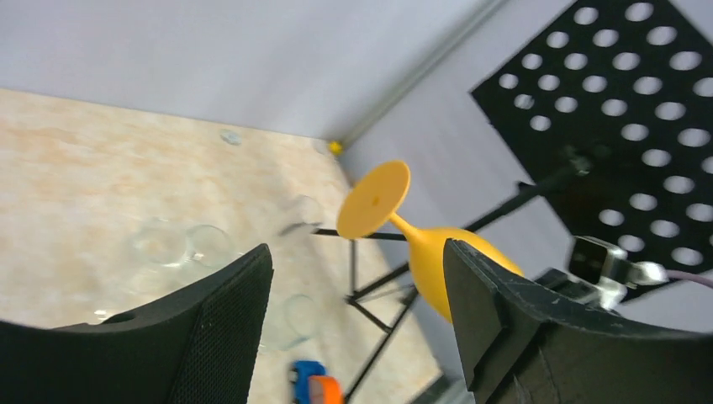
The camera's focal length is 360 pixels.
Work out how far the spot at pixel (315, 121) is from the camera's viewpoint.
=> 98.4 centimeters
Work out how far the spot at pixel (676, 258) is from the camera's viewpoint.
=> 47.4 centimeters
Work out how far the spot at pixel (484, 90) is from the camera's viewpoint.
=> 60.7 centimeters
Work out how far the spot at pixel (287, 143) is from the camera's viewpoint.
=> 94.7 centimeters
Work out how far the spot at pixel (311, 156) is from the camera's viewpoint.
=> 99.2 centimeters
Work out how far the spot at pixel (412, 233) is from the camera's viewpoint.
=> 29.9 centimeters
